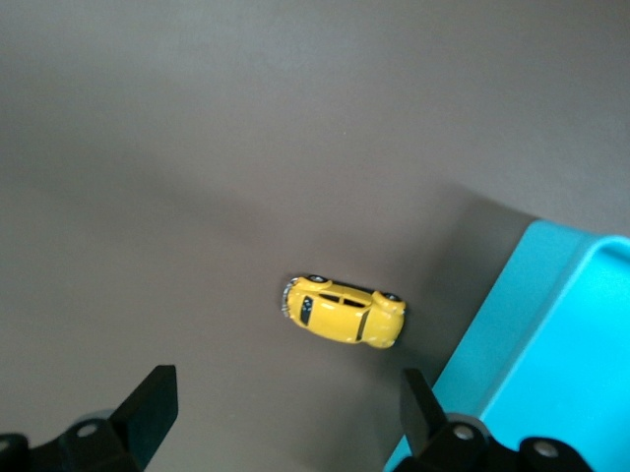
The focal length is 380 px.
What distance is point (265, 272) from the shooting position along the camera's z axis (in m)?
0.358

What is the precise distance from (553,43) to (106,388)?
20.82 inches

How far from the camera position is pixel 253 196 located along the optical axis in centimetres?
34.0

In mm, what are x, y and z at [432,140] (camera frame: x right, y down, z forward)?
(95, -80, 312)

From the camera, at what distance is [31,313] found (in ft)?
1.299

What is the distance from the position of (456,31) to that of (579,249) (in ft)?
0.606

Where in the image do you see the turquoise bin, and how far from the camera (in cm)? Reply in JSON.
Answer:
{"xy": [551, 345], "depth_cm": 34.5}

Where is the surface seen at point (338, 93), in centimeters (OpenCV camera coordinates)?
(1.7, -11.8, 31.1)

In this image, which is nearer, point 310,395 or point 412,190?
point 412,190

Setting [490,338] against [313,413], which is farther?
[313,413]

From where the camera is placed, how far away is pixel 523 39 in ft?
0.943

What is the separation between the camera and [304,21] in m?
0.300

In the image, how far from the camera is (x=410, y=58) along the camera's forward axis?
0.980 ft

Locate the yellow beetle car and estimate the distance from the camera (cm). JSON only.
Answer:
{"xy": [346, 315], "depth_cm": 32.2}

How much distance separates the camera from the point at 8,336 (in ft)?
1.334

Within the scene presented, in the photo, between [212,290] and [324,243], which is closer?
[324,243]

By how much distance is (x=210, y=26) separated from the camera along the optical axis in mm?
308

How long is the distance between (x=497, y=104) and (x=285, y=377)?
31.4 cm

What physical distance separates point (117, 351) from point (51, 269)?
106 millimetres
